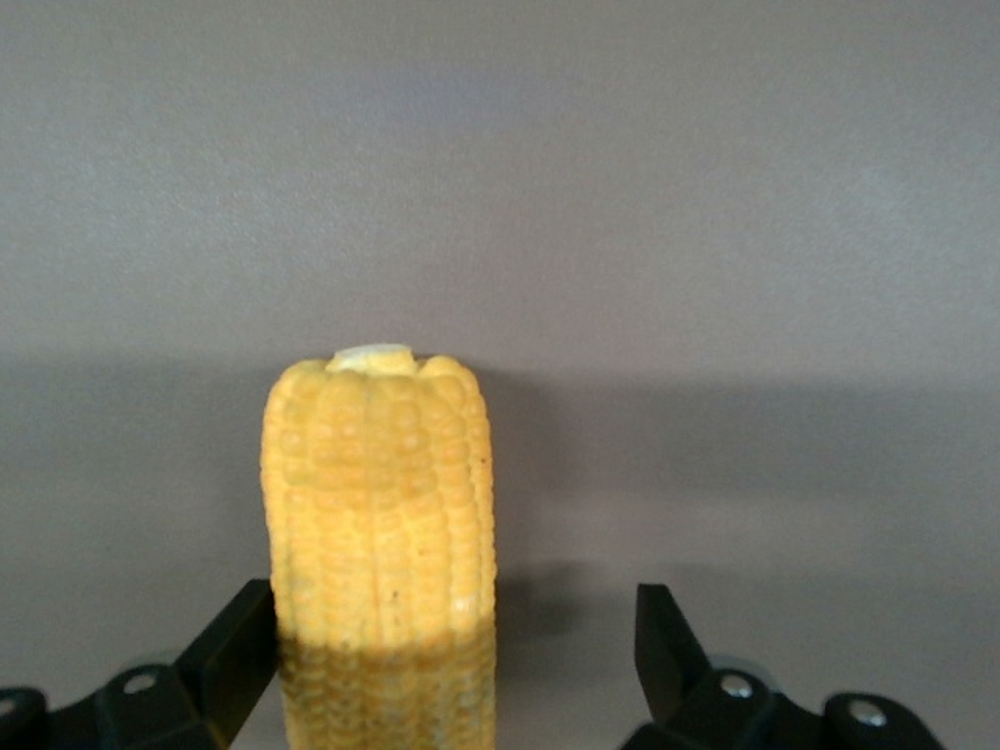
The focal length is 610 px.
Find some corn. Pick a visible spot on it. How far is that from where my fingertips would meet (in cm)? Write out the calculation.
Where the fingertips would meet: at (464, 597), depth ≈ 16.4 cm
Corn: at (377, 460), depth ≈ 12.4 cm
Ahead = object depth − fingertip depth = 12.4 − 16.4 = -4.0 cm
Right of the fingertips ≈ -1.5 cm
Down from the fingertips ≈ -4.3 cm
Total distance = √(ahead² + right² + down²) = √((-4.0)² + (-1.5)² + (-4.3)²) = 6.1 cm
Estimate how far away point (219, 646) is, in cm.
11.7
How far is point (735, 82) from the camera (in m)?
0.148
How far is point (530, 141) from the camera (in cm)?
15.0
